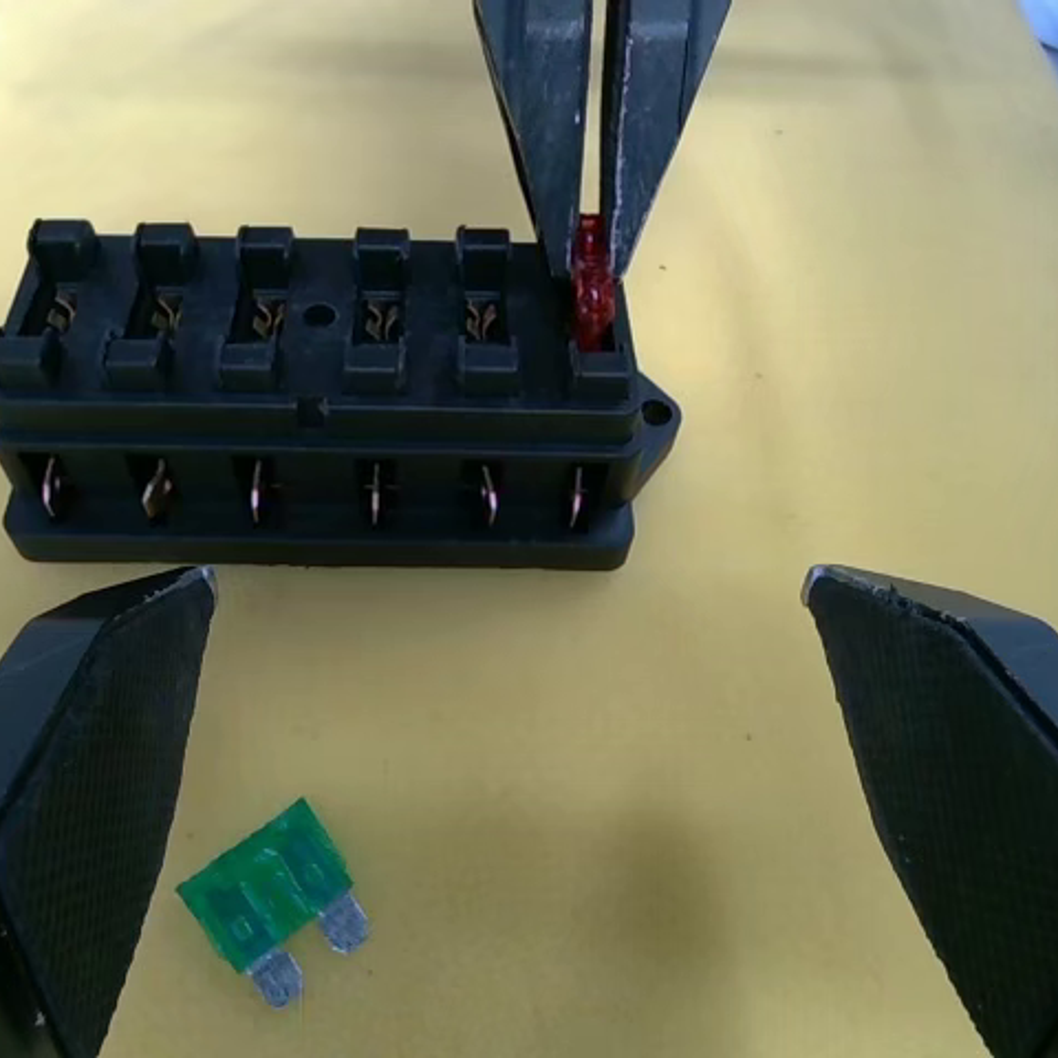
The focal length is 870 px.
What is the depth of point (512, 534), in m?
0.129
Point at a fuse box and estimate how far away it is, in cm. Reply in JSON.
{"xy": [316, 397], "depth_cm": 12.0}
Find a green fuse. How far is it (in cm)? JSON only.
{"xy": [276, 898], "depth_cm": 10.2}
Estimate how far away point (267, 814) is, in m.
0.113
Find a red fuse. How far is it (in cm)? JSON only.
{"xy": [591, 281], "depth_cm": 12.1}
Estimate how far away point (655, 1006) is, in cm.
10.1
